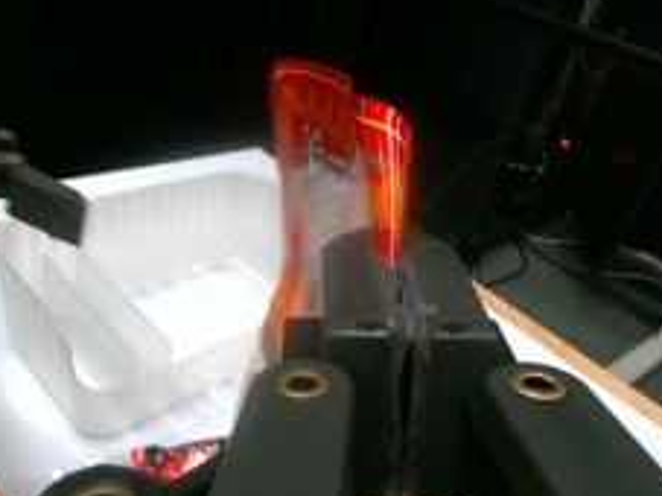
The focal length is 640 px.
Prompt: Quick one: depth of the point at (354, 237)? Measure in m.
Response: about 0.11 metres

Prompt: Which lies at the greater depth: the point at (249, 51) or the point at (188, 234)?
Response: the point at (249, 51)

Prompt: Tell me how far into the scene the point at (570, 4) sits, measured from the camera. Measure in m.
Response: about 1.57 metres

